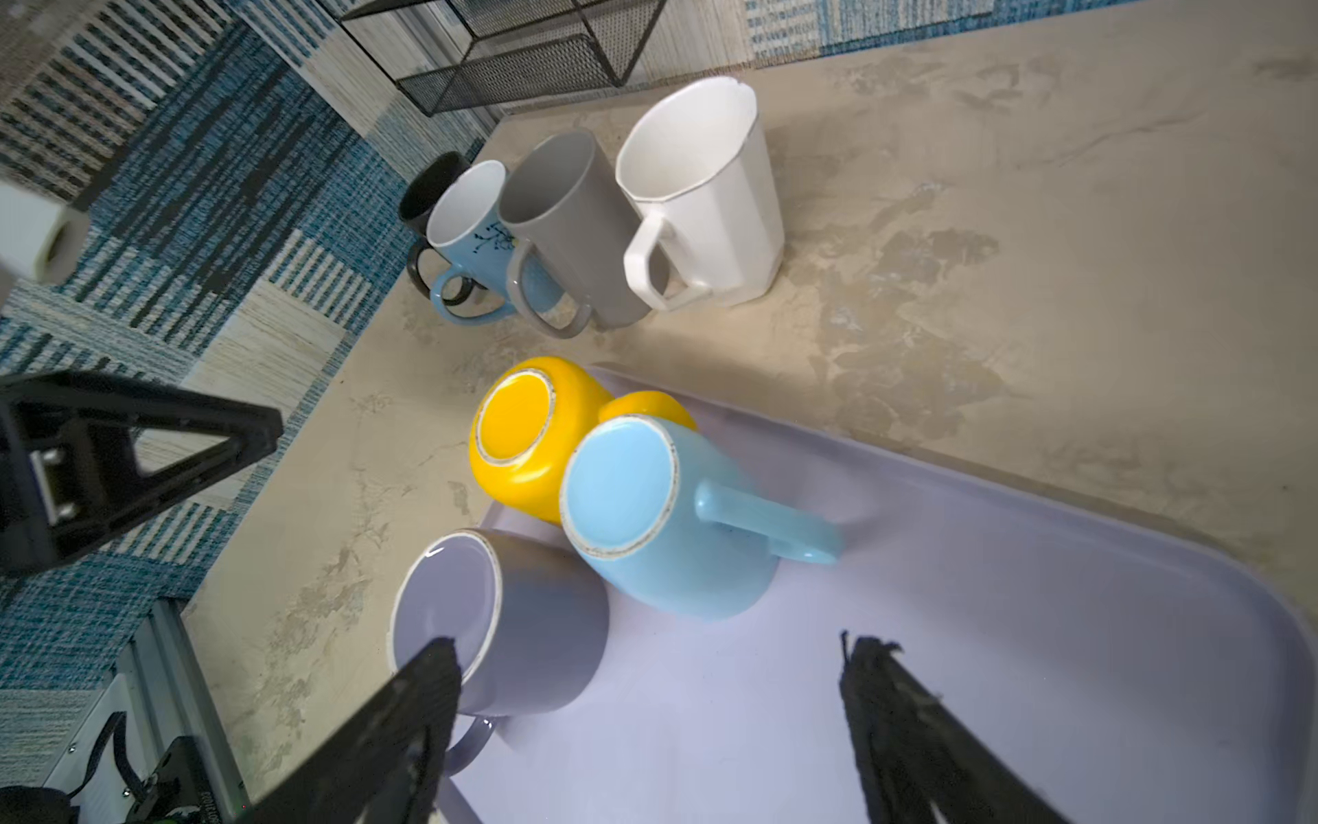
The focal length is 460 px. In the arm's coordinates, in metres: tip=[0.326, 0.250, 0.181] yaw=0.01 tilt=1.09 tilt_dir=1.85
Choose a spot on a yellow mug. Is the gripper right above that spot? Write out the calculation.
Yellow mug: at (542, 407)
Spot straight below the gripper: (801, 693)
Error right in the image ~ -0.088 m
Error up in the image ~ 0.117 m
Image right, in the arm's axes = (cos(yaw), sin(yaw)) = (cos(0.01), sin(0.01)) = (1.000, 0.010)
Image up, in the arm's axes = (-sin(yaw), cos(yaw)) = (-0.010, 1.000)
Move = error right * image right + error up * image up = -0.088 * (1.000, 0.010) + 0.117 * (-0.010, 1.000) = (-0.089, 0.116) m
Goal = tip + move = (0.326, 0.250) + (-0.089, 0.116) = (0.237, 0.366) m
Length of the move = sqrt((-0.089)**2 + 0.116**2) = 0.146 m
Lined up (within 0.02 m)? 0.146 >= 0.02, so no
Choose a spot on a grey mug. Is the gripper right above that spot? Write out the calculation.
Grey mug: at (570, 215)
Spot straight below the gripper: (801, 693)
Error right in the image ~ -0.077 m
Error up in the image ~ 0.239 m
Image right, in the arm's axes = (cos(yaw), sin(yaw)) = (cos(0.01), sin(0.01)) = (1.000, 0.010)
Image up, in the arm's axes = (-sin(yaw), cos(yaw)) = (-0.010, 1.000)
Move = error right * image right + error up * image up = -0.077 * (1.000, 0.010) + 0.239 * (-0.010, 1.000) = (-0.079, 0.238) m
Goal = tip + move = (0.326, 0.250) + (-0.079, 0.238) = (0.247, 0.488) m
Length of the move = sqrt((-0.079)**2 + 0.238**2) = 0.251 m
Lined up (within 0.02 m)? 0.251 >= 0.02, so no
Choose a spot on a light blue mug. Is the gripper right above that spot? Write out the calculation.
Light blue mug: at (670, 524)
Spot straight below the gripper: (801, 693)
Error right in the image ~ -0.020 m
Error up in the image ~ 0.049 m
Image right, in the arm's axes = (cos(yaw), sin(yaw)) = (cos(0.01), sin(0.01)) = (1.000, 0.010)
Image up, in the arm's axes = (-sin(yaw), cos(yaw)) = (-0.010, 1.000)
Move = error right * image right + error up * image up = -0.020 * (1.000, 0.010) + 0.049 * (-0.010, 1.000) = (-0.020, 0.049) m
Goal = tip + move = (0.326, 0.250) + (-0.020, 0.049) = (0.306, 0.299) m
Length of the move = sqrt((-0.020)**2 + 0.049**2) = 0.053 m
Lined up (within 0.02 m)? 0.053 >= 0.02, so no
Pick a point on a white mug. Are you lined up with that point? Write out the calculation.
White mug: at (692, 158)
Spot straight below the gripper: (801, 693)
Error right in the image ~ -0.002 m
Error up in the image ~ 0.274 m
Image right, in the arm's axes = (cos(yaw), sin(yaw)) = (cos(0.01), sin(0.01)) = (1.000, 0.010)
Image up, in the arm's axes = (-sin(yaw), cos(yaw)) = (-0.010, 1.000)
Move = error right * image right + error up * image up = -0.002 * (1.000, 0.010) + 0.274 * (-0.010, 1.000) = (-0.005, 0.274) m
Goal = tip + move = (0.326, 0.250) + (-0.005, 0.274) = (0.321, 0.524) m
Length of the move = sqrt((-0.005)**2 + 0.274**2) = 0.274 m
Lined up (within 0.02 m)? 0.274 >= 0.02, so no
